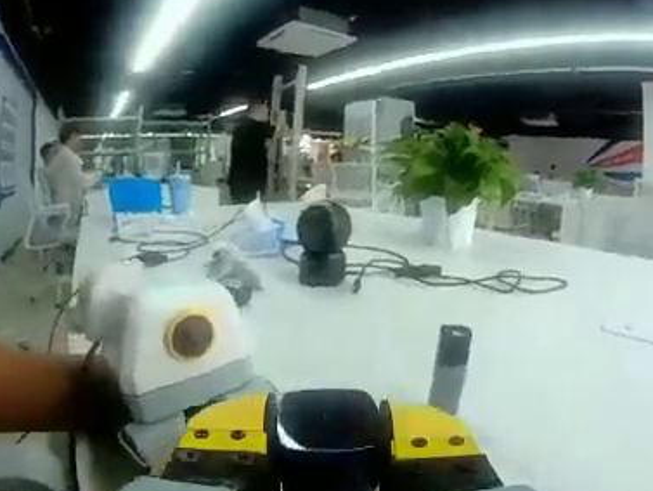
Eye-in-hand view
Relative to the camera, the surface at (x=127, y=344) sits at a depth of 144 millimetres.
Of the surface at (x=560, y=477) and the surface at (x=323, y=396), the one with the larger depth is the surface at (x=560, y=477).
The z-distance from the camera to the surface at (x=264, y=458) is 69 millimetres.
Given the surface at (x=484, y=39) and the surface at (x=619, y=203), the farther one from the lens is the surface at (x=484, y=39).
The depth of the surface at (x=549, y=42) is 3004 millimetres.
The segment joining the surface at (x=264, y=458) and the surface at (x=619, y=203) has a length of 1484 millimetres.
